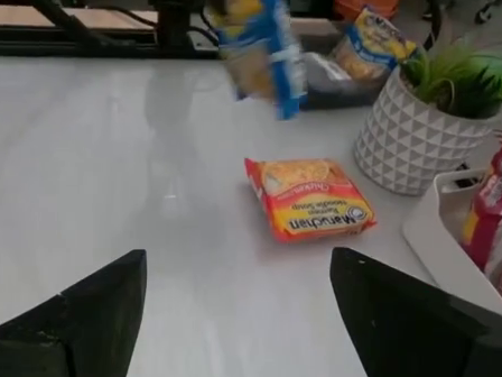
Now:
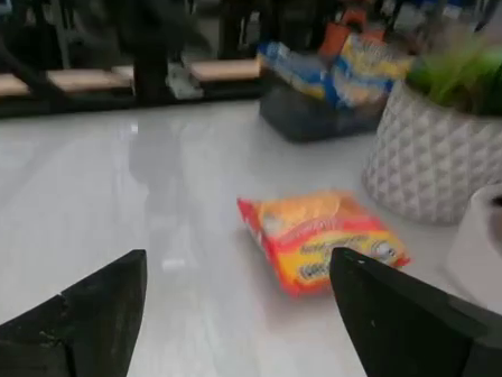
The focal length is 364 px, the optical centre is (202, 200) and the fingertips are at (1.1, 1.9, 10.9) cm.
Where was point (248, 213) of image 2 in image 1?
[252, 172]
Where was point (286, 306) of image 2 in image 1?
[275, 249]
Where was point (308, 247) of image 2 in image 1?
[299, 205]
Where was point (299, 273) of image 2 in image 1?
[289, 224]
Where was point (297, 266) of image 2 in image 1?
[288, 219]
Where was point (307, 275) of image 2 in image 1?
[295, 226]
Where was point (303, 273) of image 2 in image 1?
[292, 224]
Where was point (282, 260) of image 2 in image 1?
[276, 214]
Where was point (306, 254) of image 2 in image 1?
[296, 210]
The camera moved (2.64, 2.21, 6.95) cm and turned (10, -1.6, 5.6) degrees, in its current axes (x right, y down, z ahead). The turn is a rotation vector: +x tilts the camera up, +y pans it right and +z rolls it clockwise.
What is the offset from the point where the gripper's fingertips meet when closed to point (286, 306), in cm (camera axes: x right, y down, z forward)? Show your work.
Match in image 1: (275, 249)
Lens distortion: small, but the shift is too small to rely on once the turn is undone
Depth ≈ 31.4 cm
Right of the camera = (x - centre x) * depth / focal length = (286 - 202) * 31.4 / 364 = 7.2 cm
Down from the camera = (y - centre y) * depth / focal length = (306 - 200) * 31.4 / 364 = 9.1 cm
From the fingertips = (right, down, depth) - fingertips = (7.2, 9.1, 31.4) - (1.1, 1.9, 10.9) = (6.1, 7.2, 20.5) cm
Would closing now pinch that exact spot? no
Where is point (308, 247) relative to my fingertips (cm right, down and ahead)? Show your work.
Match in image 1: (299, 205)
Lens distortion: small
Without the rotation = (299, 205) rotated by (-10, 1.6, -5.6) degrees = (315, 259)
Parallax in y = 259 - 247 = 12 px
Pixels from centre = 259 - 200 = 59 px
Depth = (focal length * move down - pixels from centre * move ahead) / parallax = (364 * 2.21 - 59 * 6.95) / 12 = (804.44 - 410.05) / 12 = 394.39 / 12 = 32.9 cm
Right of the camera ≈ 9.7 cm
Down from the camera ≈ 4.3 cm
From the fingertips = (right, down, depth) - fingertips = (9.7, 4.3, 32.9) - (1.1, 1.9, 10.9) = (8.6, 2.4, 22.0) cm
Would closing now pinch that exact spot? no
